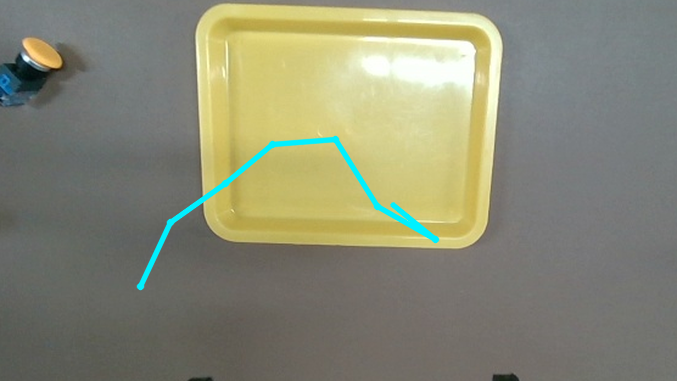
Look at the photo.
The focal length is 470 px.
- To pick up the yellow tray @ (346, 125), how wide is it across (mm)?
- 333mm
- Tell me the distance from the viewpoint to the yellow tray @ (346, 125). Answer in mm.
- 554mm
